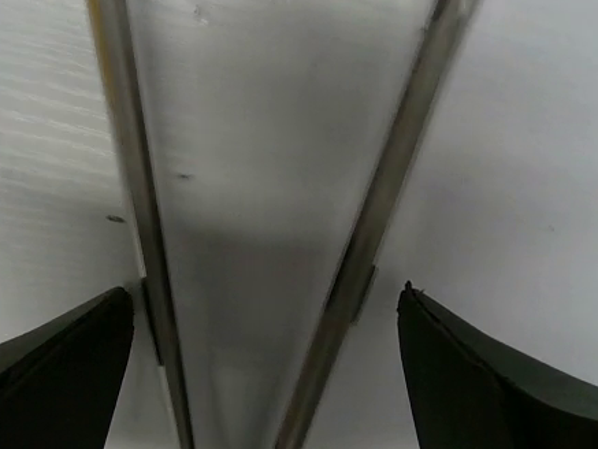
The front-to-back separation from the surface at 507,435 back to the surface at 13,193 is 6.1 cm.
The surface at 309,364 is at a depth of 16.5 cm.
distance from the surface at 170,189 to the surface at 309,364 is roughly 6.9 cm
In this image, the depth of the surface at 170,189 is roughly 14.1 cm.
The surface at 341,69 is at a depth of 13.5 cm.
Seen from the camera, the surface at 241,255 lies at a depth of 15.0 cm.
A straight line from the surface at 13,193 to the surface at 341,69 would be 9.1 cm long.
